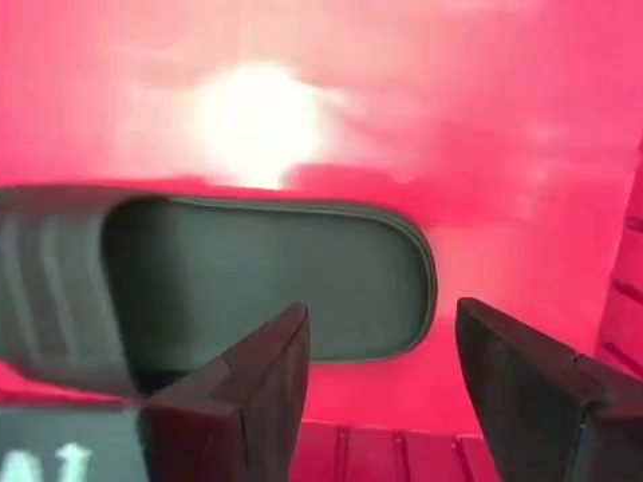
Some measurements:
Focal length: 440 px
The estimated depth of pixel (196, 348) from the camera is 0.239 m.
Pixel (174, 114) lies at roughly 0.230 m from the camera.
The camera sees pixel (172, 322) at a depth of 0.234 m.
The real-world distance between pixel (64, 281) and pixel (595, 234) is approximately 0.253 m.
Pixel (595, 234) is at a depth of 0.214 m.
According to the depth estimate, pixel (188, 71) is 0.224 m from the camera.
